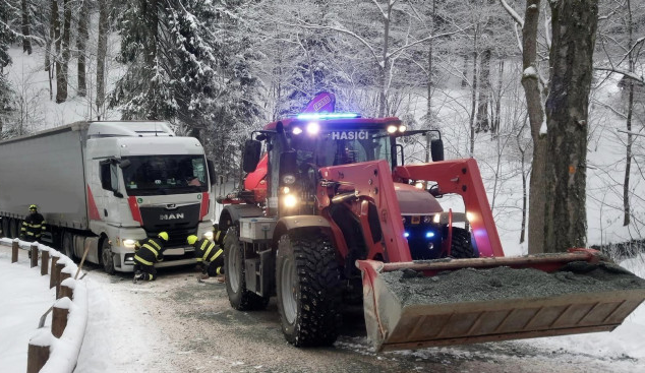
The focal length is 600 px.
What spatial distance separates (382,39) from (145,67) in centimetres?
942

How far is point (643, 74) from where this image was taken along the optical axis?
59.8 ft

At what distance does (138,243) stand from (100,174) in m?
1.97

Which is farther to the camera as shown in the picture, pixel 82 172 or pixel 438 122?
pixel 438 122

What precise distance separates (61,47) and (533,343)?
3640 centimetres

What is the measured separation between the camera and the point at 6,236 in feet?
69.8

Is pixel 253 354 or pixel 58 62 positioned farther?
pixel 58 62

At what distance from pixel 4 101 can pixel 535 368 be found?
105 ft

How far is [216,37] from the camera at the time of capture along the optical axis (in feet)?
80.2

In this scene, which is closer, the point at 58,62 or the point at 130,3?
the point at 130,3

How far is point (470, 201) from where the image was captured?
604 cm

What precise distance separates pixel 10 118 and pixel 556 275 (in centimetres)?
3366

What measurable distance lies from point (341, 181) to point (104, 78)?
27.2 m

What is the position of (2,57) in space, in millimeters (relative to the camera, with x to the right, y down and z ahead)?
(-17071, -6891, 31798)

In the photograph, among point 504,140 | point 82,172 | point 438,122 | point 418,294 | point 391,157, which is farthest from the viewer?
point 438,122

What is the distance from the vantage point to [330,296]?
6128 millimetres

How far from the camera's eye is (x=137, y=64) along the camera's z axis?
23.6 m

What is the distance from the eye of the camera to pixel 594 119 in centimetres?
2001

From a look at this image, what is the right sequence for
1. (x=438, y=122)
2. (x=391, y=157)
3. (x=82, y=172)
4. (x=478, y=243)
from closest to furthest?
1. (x=478, y=243)
2. (x=391, y=157)
3. (x=82, y=172)
4. (x=438, y=122)

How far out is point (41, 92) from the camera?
3717cm

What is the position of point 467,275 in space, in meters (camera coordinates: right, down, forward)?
(1.15, 0.71, 4.73)

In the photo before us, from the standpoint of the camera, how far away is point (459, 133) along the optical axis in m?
21.6

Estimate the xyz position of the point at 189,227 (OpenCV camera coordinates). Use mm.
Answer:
(-2950, 905, 13209)
